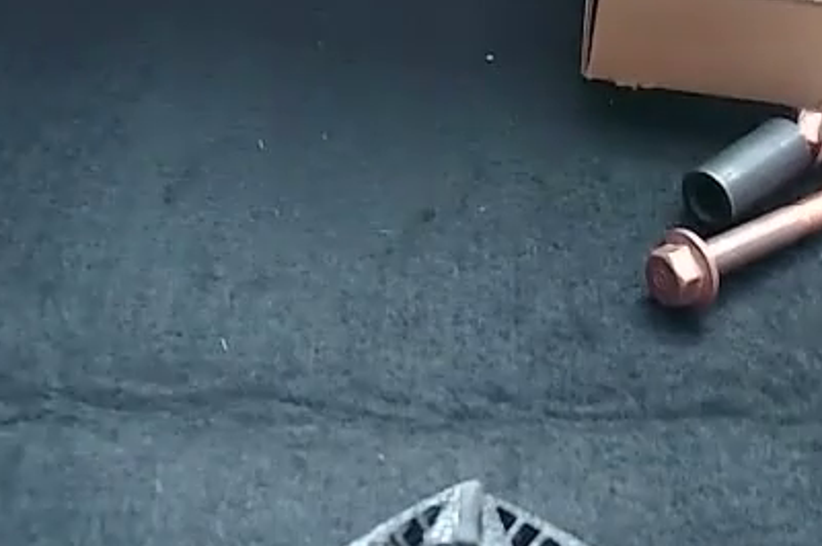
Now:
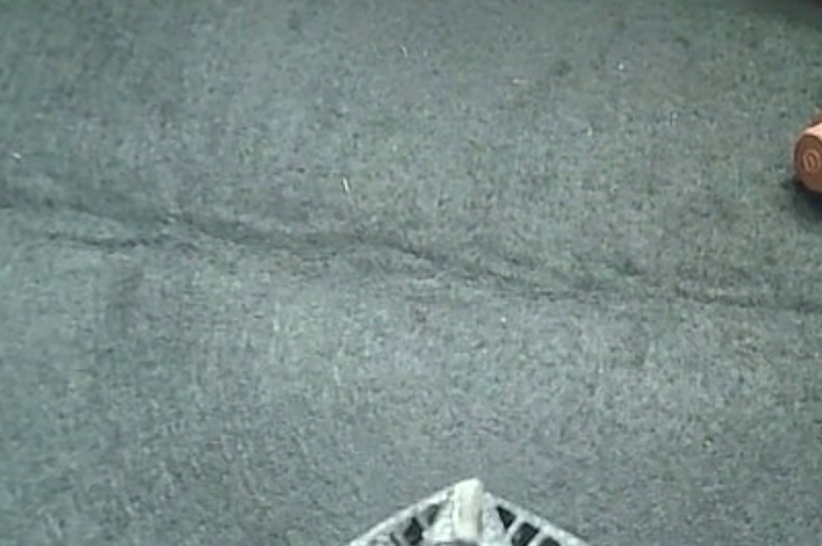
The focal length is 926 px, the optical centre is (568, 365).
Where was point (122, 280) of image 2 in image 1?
[4, 457]
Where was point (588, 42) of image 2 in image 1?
[450, 189]
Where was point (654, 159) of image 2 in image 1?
[518, 290]
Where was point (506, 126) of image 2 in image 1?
[377, 273]
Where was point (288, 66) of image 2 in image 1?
[164, 237]
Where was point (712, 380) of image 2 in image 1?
[584, 495]
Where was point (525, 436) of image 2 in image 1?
out of view
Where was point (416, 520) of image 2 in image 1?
on the gripper
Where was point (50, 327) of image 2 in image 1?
out of view
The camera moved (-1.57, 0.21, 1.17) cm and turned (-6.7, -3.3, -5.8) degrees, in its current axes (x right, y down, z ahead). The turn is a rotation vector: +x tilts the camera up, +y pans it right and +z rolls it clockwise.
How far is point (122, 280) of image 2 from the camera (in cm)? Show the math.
In image 1: (4, 457)
Lens distortion: small
Without the rotation = (4, 457) rotated by (6.7, 3.3, 5.8) degrees = (75, 295)
Parallax in x = 75 - 122 = -47 px
Pixels from centre = 75 - 568 = -493 px
Depth = (focal length * move right - pixels from centre * move ahead) / parallax = (926 * (-1.57) - (-493) * 1.17) / (-47) = (-1453.82 - (-576.81)) / (-47) = -877.01 / (-47) = 18.7 cm
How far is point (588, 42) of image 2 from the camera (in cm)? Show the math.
In image 1: (450, 189)
Lens distortion: small
Without the rotation = (450, 189) rotated by (6.7, 3.3, 5.8) degrees = (525, 66)
Parallax in x = 525 - 588 = -63 px
Pixels from centre = 525 - 568 = -43 px
Depth = (focal length * move right - pixels from centre * move ahead) / parallax = (926 * (-1.57) - (-43) * 1.17) / (-63) = (-1453.82 - (-50.31)) / (-63) = -1403.51 / (-63) = 22.3 cm
